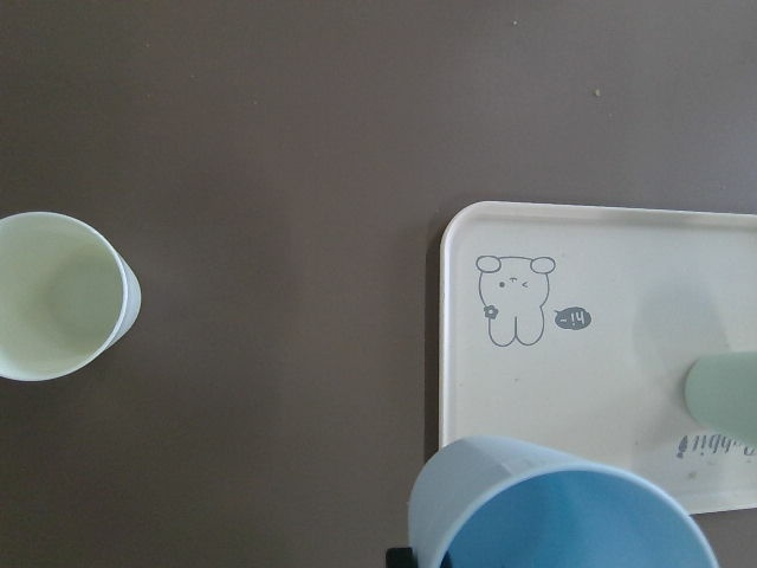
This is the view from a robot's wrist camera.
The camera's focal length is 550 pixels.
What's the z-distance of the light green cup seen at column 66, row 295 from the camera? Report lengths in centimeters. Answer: Estimated at 32.5 cm.
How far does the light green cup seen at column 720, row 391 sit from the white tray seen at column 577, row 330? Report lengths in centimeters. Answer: Just about 10.2 cm.
